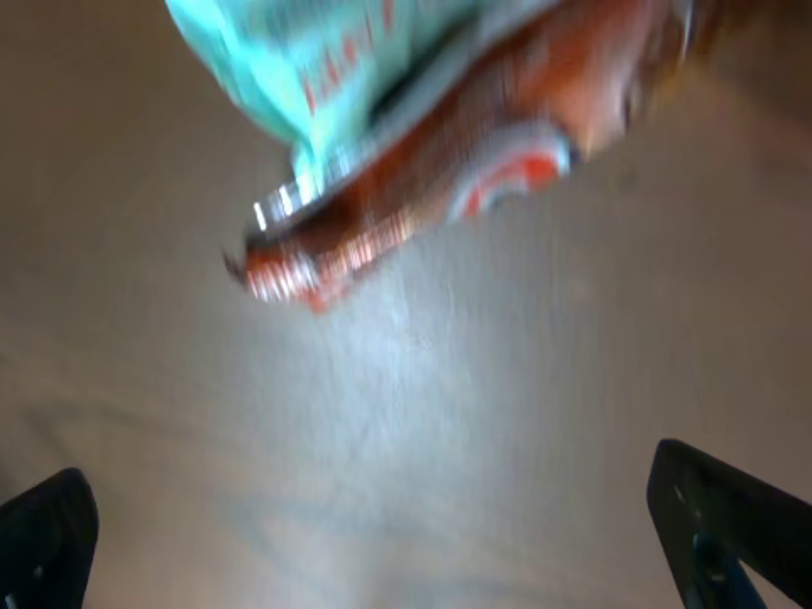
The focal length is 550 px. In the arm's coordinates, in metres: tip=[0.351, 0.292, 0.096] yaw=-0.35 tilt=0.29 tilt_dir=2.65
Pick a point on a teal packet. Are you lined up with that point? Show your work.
Teal packet: pixel (305, 58)
Going straight down, the gripper lands at: (444, 293)
Error right in the image: about -0.032 m
Error up in the image: about 0.073 m
Image right, in the arm's axes = (cos(yaw), sin(yaw)) = (cos(-0.35), sin(-0.35)) = (0.939, -0.343)
Image up, in the arm's axes = (-sin(yaw), cos(yaw)) = (0.343, 0.939)
Move = error right * image right + error up * image up = -0.032 * (0.939, -0.343) + 0.073 * (0.343, 0.939) = (-0.005, 0.080) m
New position = tip + move = (0.351, 0.292) + (-0.005, 0.080) = (0.346, 0.372) m
Distance to move = sqrt((-0.005)^2 + 0.080^2) = 0.080 m
Lined up (within 0.02 m)? 0.080 >= 0.02, so no
